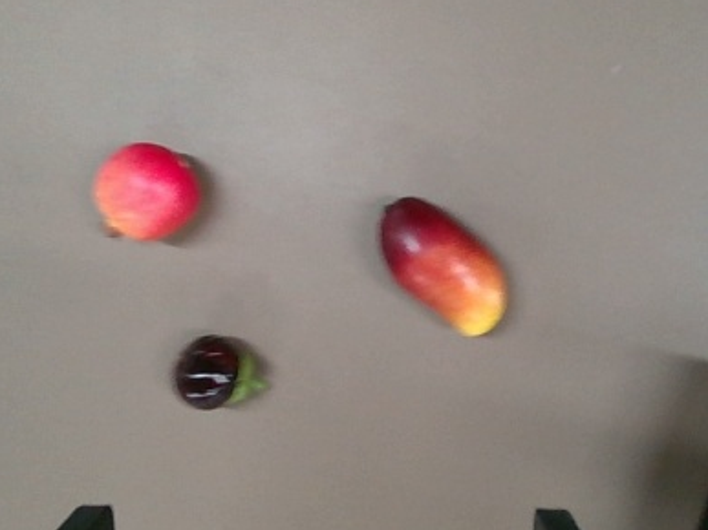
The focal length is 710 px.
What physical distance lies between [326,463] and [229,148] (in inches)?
11.17

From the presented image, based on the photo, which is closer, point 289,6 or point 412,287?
point 412,287

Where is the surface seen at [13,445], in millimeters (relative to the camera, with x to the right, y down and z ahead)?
(-320, 170, 666)

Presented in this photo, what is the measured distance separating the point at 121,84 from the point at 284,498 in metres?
0.39

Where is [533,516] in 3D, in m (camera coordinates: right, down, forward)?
(0.151, 0.211, 0.587)

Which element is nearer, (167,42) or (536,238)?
(536,238)

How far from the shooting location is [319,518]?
61.8 centimetres

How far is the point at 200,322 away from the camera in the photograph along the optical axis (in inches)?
24.61

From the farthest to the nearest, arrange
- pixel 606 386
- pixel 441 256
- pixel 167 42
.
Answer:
pixel 167 42 > pixel 606 386 > pixel 441 256

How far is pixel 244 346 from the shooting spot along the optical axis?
620mm

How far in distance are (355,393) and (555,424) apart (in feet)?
0.55

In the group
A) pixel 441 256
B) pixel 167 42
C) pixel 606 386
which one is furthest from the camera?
pixel 167 42

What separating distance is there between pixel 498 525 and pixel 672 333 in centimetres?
21.5

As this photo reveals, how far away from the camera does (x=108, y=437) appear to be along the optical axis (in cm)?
64.8

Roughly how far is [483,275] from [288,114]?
0.21 metres

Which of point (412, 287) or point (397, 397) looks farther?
point (397, 397)

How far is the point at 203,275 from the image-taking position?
0.62 m

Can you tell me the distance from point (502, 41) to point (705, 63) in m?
0.16

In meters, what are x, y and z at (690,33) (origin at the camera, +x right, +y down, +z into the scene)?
(0.259, -0.178, 0.541)

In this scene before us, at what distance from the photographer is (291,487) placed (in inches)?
24.43

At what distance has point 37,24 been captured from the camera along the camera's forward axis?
0.63 meters

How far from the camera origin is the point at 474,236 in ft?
1.90

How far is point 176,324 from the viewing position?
62.9cm
